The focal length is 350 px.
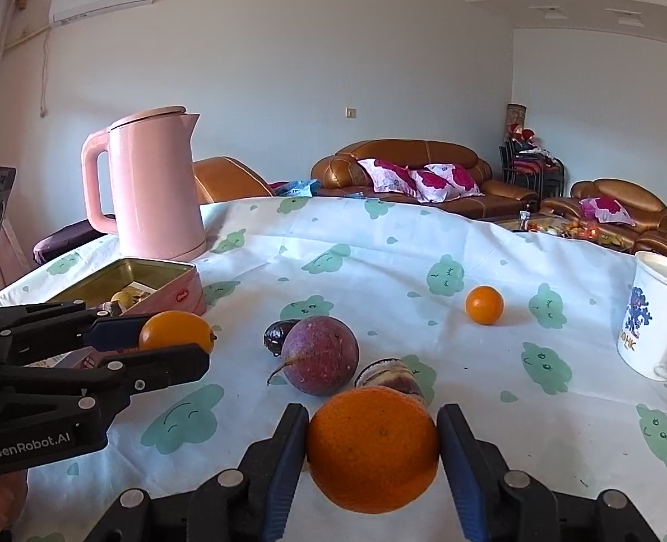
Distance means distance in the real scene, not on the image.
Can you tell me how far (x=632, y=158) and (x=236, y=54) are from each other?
406.5cm

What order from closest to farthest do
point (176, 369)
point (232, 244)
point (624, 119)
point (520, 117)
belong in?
point (176, 369)
point (232, 244)
point (624, 119)
point (520, 117)

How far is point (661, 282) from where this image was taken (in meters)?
0.183

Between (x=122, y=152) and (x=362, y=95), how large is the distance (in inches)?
114.75

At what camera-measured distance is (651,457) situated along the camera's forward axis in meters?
0.128

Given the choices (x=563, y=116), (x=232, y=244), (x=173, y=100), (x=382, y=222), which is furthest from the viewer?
(x=563, y=116)

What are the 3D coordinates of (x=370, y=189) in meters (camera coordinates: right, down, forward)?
(0.263, -0.602, 2.480)

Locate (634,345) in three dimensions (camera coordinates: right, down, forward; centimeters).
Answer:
(26.7, 5.5, 21.5)

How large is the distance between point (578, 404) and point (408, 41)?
12.077ft

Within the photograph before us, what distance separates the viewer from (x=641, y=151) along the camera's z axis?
2.509 metres

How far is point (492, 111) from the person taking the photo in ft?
12.317

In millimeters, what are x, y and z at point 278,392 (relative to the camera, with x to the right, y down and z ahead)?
(-39, 82, 224)

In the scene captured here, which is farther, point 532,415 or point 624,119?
point 624,119

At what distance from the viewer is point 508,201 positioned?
292.0cm

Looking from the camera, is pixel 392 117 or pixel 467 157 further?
pixel 467 157

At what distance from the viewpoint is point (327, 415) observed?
0.105m

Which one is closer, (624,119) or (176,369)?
(176,369)

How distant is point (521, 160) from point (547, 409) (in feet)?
13.425

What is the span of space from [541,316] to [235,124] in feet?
8.600

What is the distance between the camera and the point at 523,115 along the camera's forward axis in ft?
12.382

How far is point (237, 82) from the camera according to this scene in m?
2.309

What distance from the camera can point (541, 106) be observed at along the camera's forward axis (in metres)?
3.510
